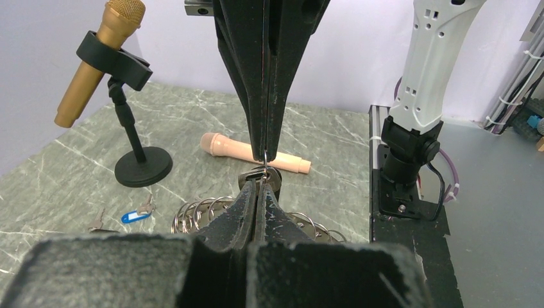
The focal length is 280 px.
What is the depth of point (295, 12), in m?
0.11
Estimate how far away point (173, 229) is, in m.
0.44
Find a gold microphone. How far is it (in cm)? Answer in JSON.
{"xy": [82, 89], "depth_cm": 42.2}
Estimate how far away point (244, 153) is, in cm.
57.2
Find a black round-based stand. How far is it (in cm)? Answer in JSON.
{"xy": [136, 174], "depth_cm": 53.3}
